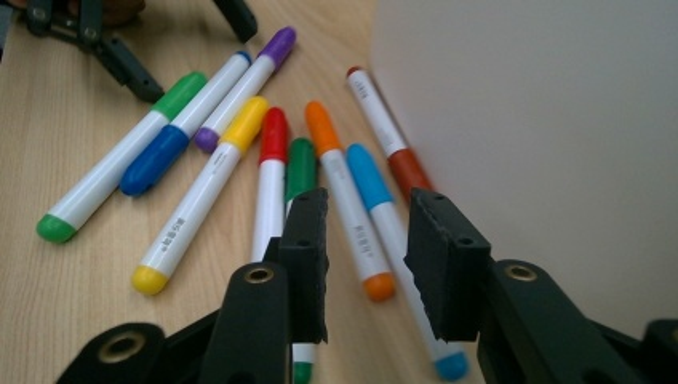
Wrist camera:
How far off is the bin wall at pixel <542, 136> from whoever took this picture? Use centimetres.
Maybe 12.3 cm.
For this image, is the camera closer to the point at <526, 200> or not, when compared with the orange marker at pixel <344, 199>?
Yes
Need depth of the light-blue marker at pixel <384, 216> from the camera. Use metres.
I'd estimate 0.186 m.
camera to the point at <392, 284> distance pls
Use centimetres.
Around 16.9 cm.
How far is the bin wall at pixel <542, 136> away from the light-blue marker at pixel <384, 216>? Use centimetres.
Straight line: 8.5 cm.
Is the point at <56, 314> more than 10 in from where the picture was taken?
No
